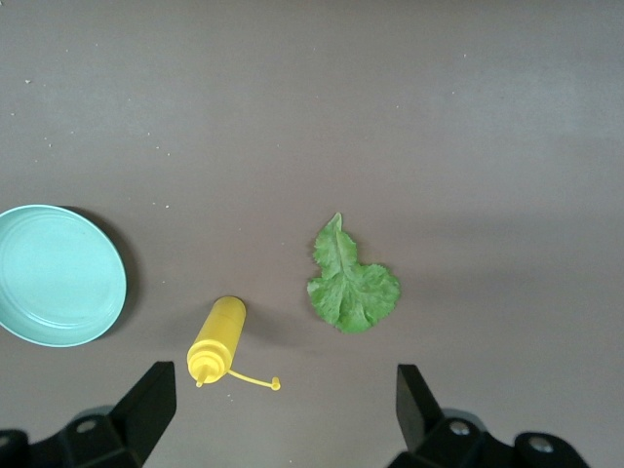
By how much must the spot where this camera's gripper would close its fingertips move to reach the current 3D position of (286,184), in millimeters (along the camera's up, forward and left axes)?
(127, 338, 27)

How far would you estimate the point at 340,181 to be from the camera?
503 millimetres

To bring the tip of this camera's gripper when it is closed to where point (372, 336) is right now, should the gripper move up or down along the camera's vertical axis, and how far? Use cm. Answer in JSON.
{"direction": "down", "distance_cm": 9.0}

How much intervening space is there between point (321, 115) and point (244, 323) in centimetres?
30.7

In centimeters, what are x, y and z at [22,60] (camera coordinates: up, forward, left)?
(21.5, 46.1, 35.9)

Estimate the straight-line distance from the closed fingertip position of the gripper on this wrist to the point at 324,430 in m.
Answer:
0.493

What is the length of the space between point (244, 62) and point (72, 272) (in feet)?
1.202

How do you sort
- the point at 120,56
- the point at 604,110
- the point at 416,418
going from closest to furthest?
the point at 416,418, the point at 120,56, the point at 604,110

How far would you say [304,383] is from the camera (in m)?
0.570

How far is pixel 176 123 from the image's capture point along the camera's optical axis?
0.481 m

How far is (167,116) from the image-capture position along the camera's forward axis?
0.479 m

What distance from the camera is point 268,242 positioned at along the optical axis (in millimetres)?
519

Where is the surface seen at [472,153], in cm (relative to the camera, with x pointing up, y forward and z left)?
(10.9, 49.9, -21.0)

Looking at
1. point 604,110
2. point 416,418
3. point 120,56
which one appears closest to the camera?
point 416,418

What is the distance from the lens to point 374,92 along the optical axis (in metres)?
0.479

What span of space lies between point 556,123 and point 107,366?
2.350 ft

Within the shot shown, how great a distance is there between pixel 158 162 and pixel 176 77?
109 mm

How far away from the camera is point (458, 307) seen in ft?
1.795

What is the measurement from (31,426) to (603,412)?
891mm

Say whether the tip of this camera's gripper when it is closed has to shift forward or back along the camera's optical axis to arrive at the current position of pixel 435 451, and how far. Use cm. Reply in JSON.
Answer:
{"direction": "back", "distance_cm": 7.0}

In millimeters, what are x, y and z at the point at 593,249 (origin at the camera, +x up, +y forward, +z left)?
(-19, 533, -398)

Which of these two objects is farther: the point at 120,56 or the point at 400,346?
the point at 400,346

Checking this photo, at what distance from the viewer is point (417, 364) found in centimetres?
56.6

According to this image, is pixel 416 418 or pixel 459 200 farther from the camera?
pixel 459 200

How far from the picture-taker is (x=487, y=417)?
58.9 cm

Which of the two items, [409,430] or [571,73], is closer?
[409,430]

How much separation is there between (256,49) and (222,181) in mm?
171
